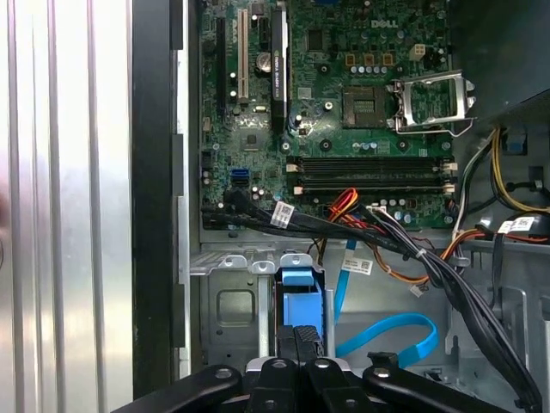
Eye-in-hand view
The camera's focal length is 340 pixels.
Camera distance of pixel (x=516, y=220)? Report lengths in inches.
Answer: 9.9
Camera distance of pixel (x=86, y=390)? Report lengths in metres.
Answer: 0.335
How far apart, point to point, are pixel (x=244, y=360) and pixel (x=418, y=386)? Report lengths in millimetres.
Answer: 258
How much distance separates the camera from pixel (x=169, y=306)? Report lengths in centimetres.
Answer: 16.5
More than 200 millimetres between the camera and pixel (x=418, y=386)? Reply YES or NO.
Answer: NO
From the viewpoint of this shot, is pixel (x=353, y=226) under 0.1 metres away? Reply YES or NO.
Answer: NO
